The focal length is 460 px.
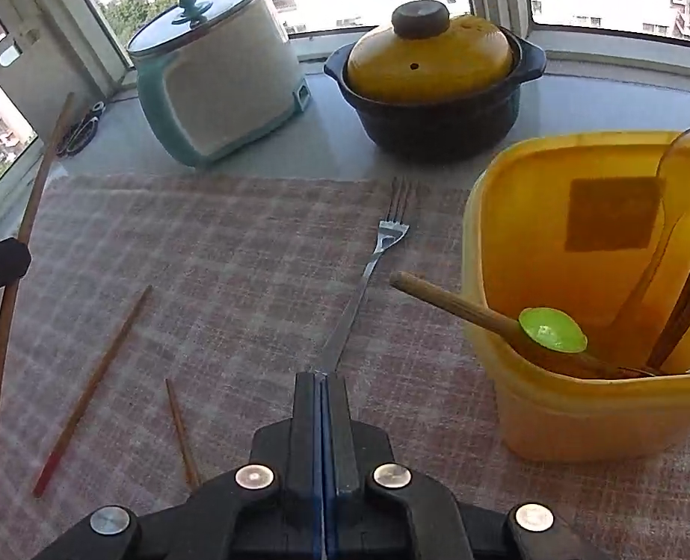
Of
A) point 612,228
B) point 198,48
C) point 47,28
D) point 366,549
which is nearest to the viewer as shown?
point 366,549

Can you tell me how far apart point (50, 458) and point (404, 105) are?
0.409 metres

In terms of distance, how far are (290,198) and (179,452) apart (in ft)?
0.789

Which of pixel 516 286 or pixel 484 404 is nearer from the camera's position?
pixel 516 286

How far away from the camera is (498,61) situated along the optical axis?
0.324 metres

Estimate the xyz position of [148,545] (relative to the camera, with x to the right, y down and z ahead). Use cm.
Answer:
(-3.2, 4.5, 6.2)

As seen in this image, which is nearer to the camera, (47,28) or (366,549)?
(366,549)

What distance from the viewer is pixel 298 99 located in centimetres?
48.8

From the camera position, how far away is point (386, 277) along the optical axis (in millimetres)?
335

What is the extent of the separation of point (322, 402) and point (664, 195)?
0.621 ft

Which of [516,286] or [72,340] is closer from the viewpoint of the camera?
[516,286]

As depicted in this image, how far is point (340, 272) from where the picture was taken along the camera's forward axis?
0.350m

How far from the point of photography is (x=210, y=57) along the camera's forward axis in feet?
1.302

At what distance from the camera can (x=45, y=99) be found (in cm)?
64.0

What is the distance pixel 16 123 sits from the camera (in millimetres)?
645

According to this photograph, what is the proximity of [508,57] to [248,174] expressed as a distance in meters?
0.279

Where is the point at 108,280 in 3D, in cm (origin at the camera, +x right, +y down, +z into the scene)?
(-24.0, 0.2, 42.4)

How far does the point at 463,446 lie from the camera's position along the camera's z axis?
0.250 metres

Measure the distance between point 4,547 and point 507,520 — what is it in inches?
16.72

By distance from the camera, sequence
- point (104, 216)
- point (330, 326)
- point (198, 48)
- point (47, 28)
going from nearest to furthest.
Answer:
point (330, 326), point (198, 48), point (104, 216), point (47, 28)

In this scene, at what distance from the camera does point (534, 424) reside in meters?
0.175

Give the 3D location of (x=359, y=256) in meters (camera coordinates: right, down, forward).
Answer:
(0.011, -0.018, 0.353)

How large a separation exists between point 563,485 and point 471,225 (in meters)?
0.164
